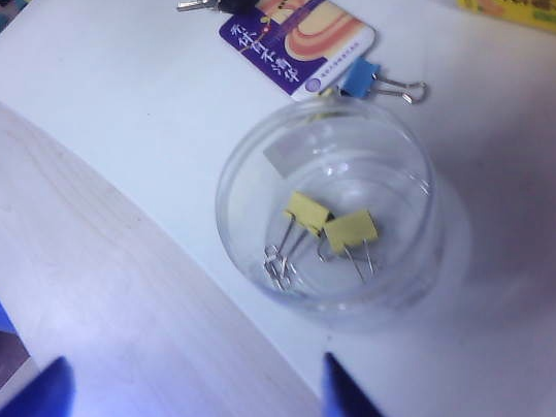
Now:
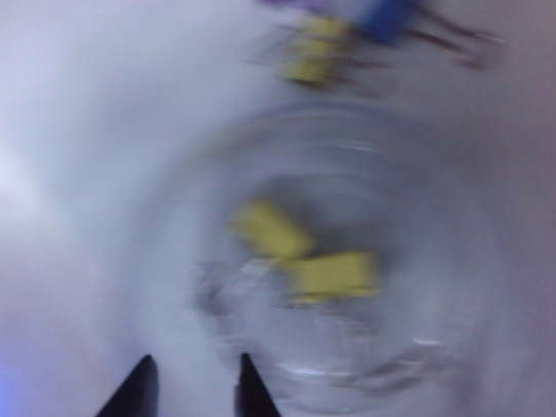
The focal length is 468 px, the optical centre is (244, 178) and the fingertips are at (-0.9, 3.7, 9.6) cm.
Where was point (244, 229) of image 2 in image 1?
[286, 211]
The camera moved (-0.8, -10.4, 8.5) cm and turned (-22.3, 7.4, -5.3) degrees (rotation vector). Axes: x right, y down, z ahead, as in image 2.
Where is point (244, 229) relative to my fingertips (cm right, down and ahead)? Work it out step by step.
Same point in image 1: (286, 211)
Lens distortion: small
With the camera's turn undone = (286, 211) rotated by (22.3, -7.4, 5.3) degrees = (231, 25)
Parallax in y = 25 - 229 = -204 px
Pixels from centre = 25 - 178 = -153 px
Depth = (focal length * move down - pixels from centre * move ahead) / parallax = (468 * (-10.4) - (-153) * 8.5) / (-204) = (-4867.2 - (-1300.5)) / (-204) = -3566.7 / (-204) = 17.5 cm
Right of the camera = (x - centre x) * depth / focal length = (244 - 244) * 17.5 / 468 = 0.0 cm
Down from the camera = (y - centre y) * depth / focal length = (229 - 178) * 17.5 / 468 = 1.9 cm
From the fingertips = (right, down, depth) - fingertips = (0.0, 1.9, 17.5) - (-0.9, 3.7, 9.6) = (0.9, -1.8, 7.9) cm
If I closed now, would that point be between the fingertips? no
